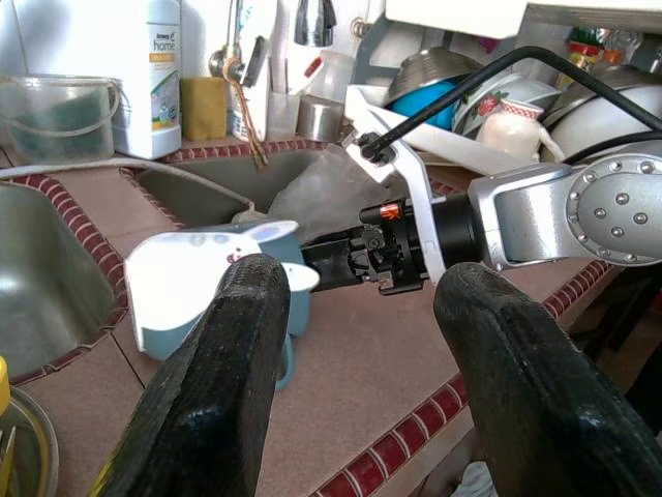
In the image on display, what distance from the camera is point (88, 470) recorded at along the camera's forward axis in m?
0.19

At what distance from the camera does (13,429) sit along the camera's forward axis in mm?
178

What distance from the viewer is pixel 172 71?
529 mm

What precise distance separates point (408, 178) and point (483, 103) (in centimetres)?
53.1

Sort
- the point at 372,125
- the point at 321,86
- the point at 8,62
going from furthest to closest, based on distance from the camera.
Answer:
the point at 321,86
the point at 8,62
the point at 372,125

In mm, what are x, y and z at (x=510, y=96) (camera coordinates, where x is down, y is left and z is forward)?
(-244, -288, 673)

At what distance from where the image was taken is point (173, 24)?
508 mm

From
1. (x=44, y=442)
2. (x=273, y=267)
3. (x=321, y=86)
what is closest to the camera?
(x=273, y=267)

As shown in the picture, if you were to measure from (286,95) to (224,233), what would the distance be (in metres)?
0.51

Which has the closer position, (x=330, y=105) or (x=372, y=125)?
(x=372, y=125)

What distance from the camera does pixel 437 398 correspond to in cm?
27.2

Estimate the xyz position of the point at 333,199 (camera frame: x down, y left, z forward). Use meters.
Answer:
(-0.079, 0.000, 0.694)

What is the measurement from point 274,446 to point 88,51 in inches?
21.45

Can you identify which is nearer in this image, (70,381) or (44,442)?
(44,442)

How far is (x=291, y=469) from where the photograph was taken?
21.2 centimetres

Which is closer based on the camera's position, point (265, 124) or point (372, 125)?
point (372, 125)

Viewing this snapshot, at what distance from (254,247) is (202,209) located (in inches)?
16.90

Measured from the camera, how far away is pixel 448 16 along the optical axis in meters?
0.61

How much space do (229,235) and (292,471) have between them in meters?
0.13

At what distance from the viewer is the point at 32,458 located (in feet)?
0.57

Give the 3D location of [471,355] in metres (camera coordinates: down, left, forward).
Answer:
(0.023, -0.029, 0.086)

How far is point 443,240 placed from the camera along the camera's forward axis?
0.828 ft

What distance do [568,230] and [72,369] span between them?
295 mm
